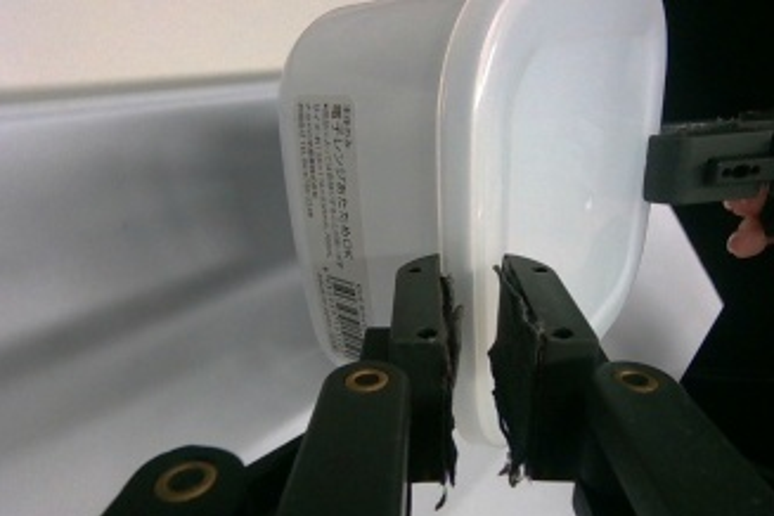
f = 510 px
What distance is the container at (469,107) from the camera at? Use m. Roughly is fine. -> 0.09
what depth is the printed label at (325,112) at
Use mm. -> 133
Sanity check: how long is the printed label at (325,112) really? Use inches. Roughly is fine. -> 3
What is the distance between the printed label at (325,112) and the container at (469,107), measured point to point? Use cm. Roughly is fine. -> 5
